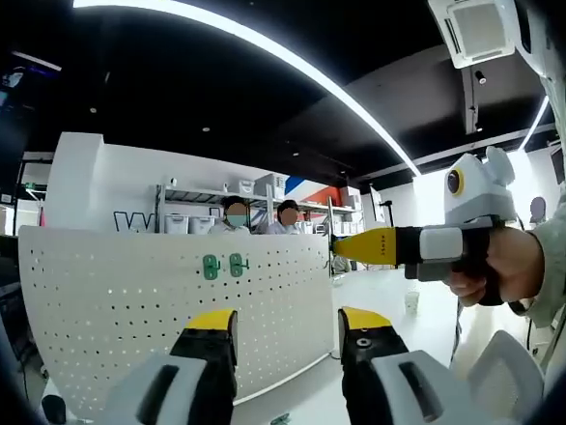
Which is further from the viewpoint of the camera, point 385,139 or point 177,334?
point 385,139

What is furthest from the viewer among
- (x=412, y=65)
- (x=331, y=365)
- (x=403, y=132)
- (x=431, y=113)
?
(x=403, y=132)

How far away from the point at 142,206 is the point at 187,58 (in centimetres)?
188.6

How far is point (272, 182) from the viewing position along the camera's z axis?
3171 millimetres

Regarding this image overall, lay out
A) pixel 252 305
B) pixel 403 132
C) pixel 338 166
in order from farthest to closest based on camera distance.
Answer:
pixel 338 166 → pixel 403 132 → pixel 252 305

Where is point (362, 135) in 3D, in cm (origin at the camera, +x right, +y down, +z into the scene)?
(144.3, -140.0, 333.9)

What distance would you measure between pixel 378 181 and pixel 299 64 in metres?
4.78

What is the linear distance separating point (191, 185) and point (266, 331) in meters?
2.77

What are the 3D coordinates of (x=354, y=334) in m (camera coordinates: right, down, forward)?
(0.035, 0.059, 0.082)

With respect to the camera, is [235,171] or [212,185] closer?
[212,185]

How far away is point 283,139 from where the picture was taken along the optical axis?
3.31 meters

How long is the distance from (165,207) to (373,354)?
289.5 centimetres

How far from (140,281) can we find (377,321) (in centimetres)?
31.0

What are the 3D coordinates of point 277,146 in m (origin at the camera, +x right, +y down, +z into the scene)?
(-0.095, -1.153, 3.446)

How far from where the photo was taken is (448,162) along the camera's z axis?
13.275ft

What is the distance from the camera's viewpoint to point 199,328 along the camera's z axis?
0.08 metres

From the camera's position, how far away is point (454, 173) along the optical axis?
0.448 ft

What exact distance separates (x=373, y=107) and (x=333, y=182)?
8.112 ft

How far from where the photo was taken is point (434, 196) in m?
4.41

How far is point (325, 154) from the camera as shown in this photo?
3931 millimetres

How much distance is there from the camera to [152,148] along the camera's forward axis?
2.40m

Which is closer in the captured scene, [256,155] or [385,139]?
[385,139]

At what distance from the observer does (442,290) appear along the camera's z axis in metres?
0.79
